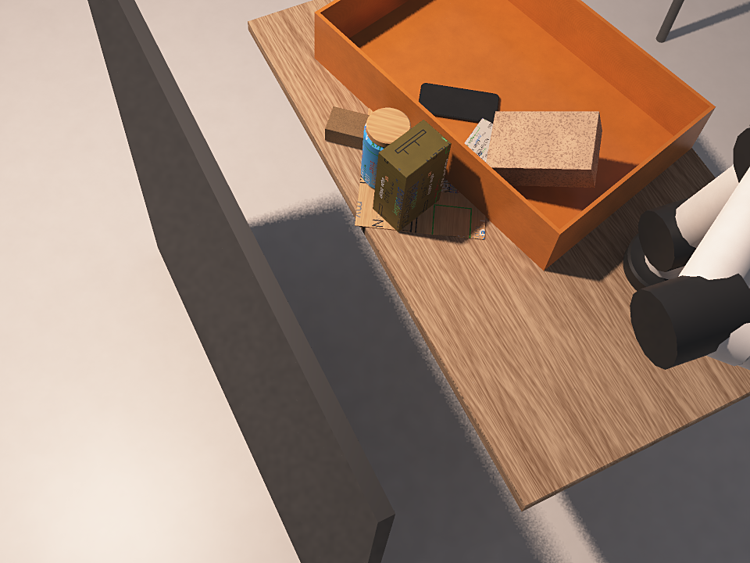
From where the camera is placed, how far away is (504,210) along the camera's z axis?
1596 mm

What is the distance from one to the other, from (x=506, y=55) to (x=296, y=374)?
3.239 feet

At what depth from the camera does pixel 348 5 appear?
1745 mm

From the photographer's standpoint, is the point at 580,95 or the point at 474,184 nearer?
the point at 474,184

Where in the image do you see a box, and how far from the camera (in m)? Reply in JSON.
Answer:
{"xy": [346, 127], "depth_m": 1.684}

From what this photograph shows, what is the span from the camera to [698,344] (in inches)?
44.00

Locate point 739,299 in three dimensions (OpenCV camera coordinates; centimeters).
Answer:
(42.9, 2.1, 112.3)

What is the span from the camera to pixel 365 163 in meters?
1.62

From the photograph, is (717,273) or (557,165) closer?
(717,273)

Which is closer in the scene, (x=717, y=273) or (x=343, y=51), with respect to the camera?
(x=717, y=273)

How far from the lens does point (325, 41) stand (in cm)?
173.2

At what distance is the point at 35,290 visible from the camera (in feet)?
7.54

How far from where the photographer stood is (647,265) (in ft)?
5.21

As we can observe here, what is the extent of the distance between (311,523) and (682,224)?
29.46 inches

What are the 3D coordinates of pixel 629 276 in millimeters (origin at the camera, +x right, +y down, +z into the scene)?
(427, -9, 1601)

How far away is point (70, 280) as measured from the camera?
2315 mm

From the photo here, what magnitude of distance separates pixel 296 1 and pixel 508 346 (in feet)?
5.28

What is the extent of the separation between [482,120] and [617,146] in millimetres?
255
